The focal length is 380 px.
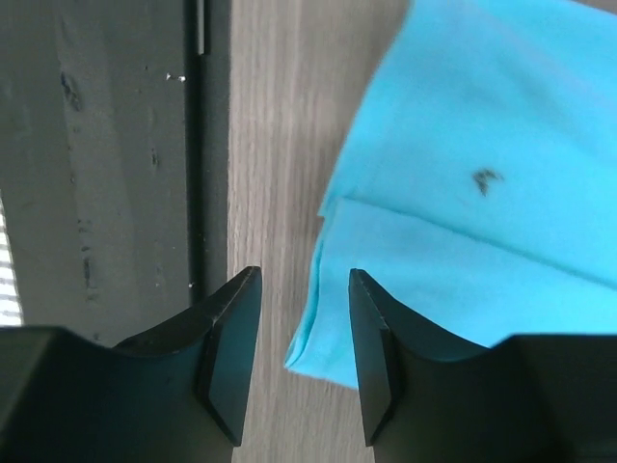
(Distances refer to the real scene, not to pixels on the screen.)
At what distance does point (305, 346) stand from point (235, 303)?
0.119 metres

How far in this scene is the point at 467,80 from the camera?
162mm

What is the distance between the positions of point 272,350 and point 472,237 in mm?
125

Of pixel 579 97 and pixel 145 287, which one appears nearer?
pixel 579 97

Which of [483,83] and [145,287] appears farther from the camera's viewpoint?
[145,287]

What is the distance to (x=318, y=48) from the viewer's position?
0.165m

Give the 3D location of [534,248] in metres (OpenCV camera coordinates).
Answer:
(0.109, 0.008, 0.182)

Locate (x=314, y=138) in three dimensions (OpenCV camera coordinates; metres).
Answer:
(0.002, -0.043, 0.177)

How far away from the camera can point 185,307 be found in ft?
0.695

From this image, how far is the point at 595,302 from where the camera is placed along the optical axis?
0.187 metres

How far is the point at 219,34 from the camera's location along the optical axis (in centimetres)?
16.8

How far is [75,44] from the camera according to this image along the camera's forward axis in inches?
6.81

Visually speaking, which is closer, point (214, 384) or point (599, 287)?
point (214, 384)

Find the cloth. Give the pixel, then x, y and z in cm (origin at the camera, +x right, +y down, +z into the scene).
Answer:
[482,178], at (8.0, -2.4, 17.4)

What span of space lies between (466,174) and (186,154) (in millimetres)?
134

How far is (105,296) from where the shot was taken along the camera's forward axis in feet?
0.703

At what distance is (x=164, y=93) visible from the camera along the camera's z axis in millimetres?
176

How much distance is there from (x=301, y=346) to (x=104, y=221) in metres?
0.126
